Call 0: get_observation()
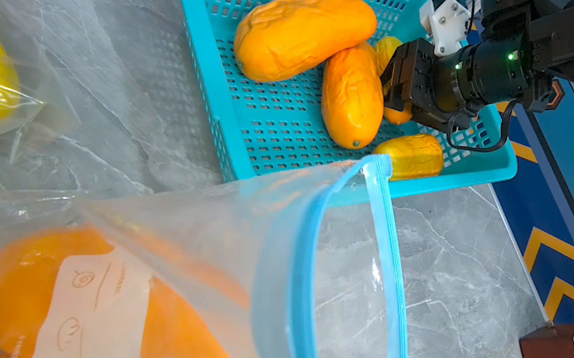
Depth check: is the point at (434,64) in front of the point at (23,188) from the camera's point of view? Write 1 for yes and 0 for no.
0
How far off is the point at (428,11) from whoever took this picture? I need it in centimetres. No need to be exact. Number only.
43
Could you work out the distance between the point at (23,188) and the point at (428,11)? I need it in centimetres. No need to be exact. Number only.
41
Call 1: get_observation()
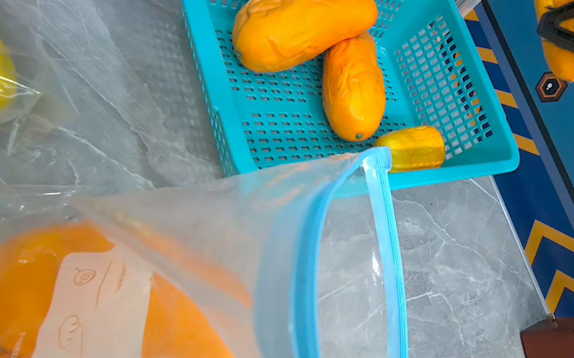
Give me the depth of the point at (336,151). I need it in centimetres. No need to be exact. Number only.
42
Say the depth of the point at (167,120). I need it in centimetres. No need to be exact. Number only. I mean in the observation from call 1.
35
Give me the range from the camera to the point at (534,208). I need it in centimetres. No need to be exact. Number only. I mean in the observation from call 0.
57
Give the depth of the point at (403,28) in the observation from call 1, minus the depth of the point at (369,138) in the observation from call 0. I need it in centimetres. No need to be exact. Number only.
12
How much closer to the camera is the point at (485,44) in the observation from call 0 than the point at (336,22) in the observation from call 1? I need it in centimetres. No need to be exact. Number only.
6
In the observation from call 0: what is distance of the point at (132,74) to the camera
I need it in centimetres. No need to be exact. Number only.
36
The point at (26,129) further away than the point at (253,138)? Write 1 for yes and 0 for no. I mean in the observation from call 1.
0
